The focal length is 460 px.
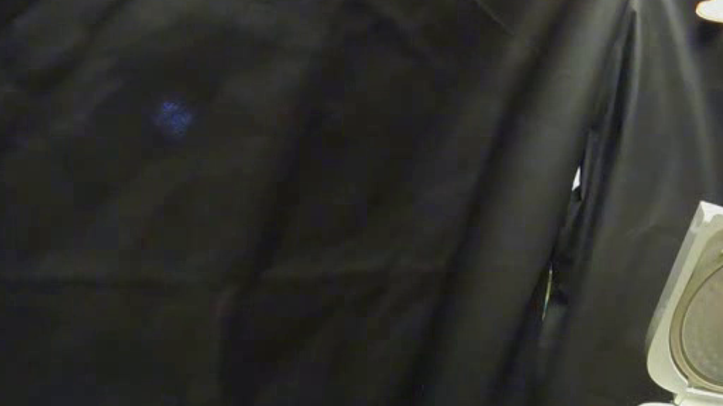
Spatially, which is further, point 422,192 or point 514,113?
point 514,113

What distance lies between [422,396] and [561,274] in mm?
368

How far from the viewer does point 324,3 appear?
36.2 cm

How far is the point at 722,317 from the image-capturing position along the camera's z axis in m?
0.34

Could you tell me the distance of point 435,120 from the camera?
514mm

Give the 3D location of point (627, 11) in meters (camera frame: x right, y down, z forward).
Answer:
(0.490, -0.479, 0.745)

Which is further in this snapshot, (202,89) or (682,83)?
(682,83)

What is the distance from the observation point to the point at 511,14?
1.800ft

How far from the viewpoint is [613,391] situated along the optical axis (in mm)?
673

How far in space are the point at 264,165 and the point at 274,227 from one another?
0.211ft

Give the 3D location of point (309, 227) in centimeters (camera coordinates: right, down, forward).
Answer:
(-5.1, 2.5, 43.7)

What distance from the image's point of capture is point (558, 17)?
2.143 ft

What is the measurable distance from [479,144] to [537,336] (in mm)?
460

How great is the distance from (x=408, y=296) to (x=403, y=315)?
28 millimetres

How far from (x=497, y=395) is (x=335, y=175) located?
0.59m

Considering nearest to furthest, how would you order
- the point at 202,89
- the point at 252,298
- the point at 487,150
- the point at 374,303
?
the point at 202,89, the point at 252,298, the point at 374,303, the point at 487,150

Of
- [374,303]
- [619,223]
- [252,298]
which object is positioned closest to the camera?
[252,298]

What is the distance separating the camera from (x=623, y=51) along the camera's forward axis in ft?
2.44

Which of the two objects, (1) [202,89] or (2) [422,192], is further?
(2) [422,192]

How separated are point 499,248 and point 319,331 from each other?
34.5cm

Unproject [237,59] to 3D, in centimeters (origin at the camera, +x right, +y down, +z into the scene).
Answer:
(-10.8, -12.7, 33.9)

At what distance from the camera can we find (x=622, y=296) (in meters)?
0.69

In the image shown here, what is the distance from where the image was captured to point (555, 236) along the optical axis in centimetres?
72.6
